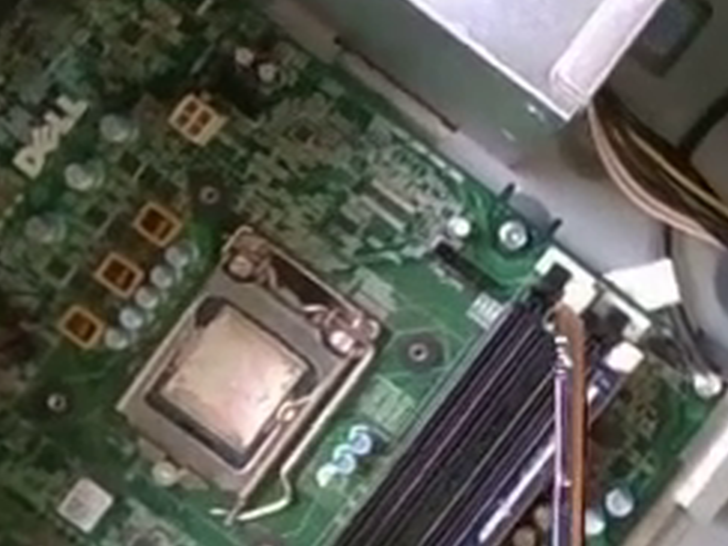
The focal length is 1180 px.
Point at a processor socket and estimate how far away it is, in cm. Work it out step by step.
Pixel: (270, 347)
Edge pixels: (183, 468), (314, 279)
Size in pixels = √((314 - 183)² + (468 - 279)²) = 230 px
Real size ≈ 6.7 cm
Depth = focal length × real size / size in pixels = 1180 × 6.7 / 230 = 34.4 cm
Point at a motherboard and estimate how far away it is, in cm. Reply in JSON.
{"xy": [123, 493], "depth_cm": 34.6}
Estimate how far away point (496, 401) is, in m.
0.341
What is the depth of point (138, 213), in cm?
33.7
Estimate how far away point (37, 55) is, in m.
0.333
